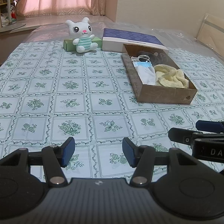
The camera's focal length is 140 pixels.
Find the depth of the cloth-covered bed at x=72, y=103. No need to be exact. 15 in
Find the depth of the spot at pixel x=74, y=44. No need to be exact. 23 in
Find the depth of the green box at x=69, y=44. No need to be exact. 24 in
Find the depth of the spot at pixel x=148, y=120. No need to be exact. 15 in
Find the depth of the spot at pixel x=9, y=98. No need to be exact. 14 in
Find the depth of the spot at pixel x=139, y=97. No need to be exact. 16 in
